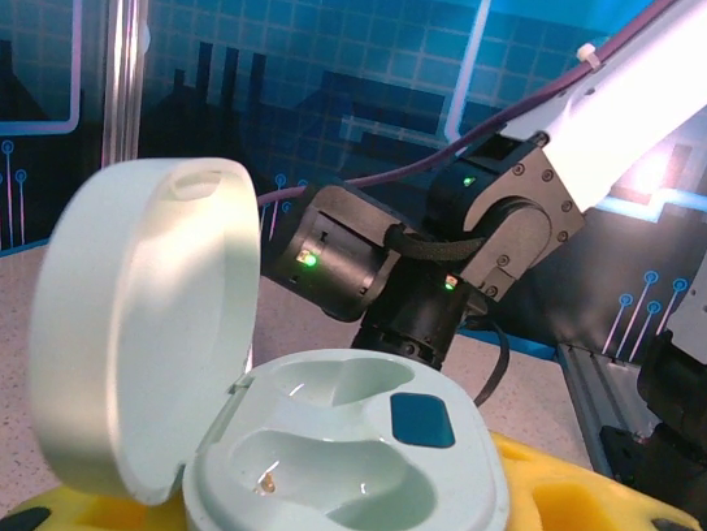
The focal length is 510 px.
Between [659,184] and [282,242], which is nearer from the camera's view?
[282,242]

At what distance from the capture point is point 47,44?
2.114 feet

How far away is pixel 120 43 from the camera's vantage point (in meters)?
0.738

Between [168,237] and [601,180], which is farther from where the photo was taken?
[601,180]

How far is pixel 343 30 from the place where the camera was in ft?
2.273

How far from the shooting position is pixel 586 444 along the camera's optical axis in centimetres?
51.0

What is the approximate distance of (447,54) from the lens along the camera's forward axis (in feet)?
2.202

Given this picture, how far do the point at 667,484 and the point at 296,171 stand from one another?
584mm

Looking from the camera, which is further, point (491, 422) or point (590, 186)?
point (491, 422)

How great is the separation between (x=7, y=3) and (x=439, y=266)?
0.615 meters

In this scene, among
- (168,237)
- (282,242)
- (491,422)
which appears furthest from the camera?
(491,422)

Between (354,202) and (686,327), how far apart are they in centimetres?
28.5

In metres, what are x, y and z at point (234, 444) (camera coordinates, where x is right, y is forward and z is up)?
(-0.015, 0.062, -0.022)

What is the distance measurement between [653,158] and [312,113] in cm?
45.3

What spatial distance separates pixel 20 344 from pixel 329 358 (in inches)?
18.74

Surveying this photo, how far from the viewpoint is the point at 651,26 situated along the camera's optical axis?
0.287 m

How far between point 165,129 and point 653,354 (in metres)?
0.720

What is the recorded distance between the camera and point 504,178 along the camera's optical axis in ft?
0.898

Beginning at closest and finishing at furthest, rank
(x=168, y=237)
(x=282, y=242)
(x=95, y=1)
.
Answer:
(x=168, y=237), (x=282, y=242), (x=95, y=1)

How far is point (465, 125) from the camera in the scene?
68.9 cm

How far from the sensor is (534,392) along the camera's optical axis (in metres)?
0.578

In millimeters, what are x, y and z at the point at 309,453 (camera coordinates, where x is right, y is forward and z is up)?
(-6, 64, -24)

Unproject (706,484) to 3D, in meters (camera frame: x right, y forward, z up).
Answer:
(0.267, 0.383, -0.166)
